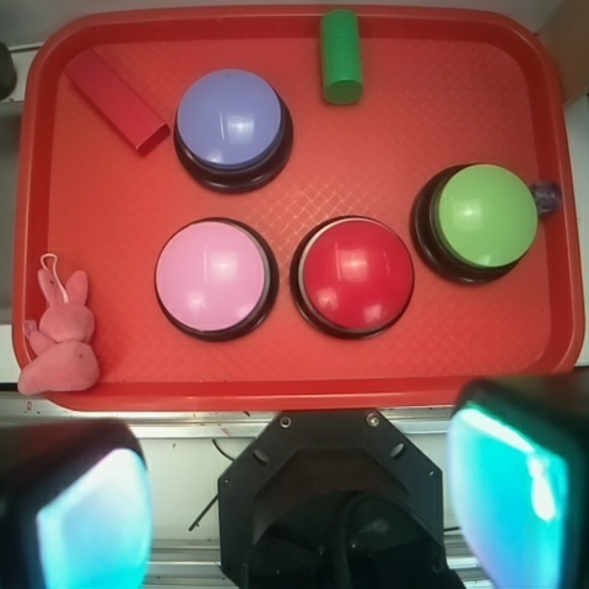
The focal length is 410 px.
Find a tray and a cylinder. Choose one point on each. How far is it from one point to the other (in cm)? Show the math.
Tray: pixel (296, 382), depth ≈ 29.8 cm
Cylinder: pixel (342, 55), depth ≈ 29.3 cm
Offset across the image ≈ 24.4 cm
Depth offset = 29.8 - 29.3 = 0.5 cm
Total distance = √(offset across the image² + depth offset²) = √(24.4² + 0.5²) = 24.4 cm
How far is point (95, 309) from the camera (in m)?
0.301
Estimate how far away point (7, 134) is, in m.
0.317
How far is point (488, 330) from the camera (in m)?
0.303
